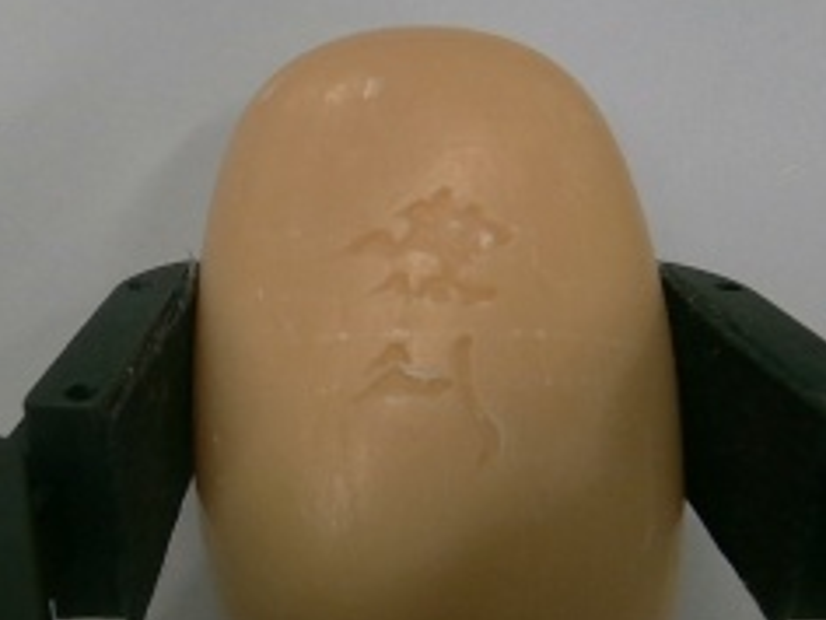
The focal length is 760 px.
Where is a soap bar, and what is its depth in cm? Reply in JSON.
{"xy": [439, 397], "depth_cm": 7.6}
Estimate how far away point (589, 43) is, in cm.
14.1
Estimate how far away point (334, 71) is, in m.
0.091
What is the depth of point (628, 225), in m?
0.088
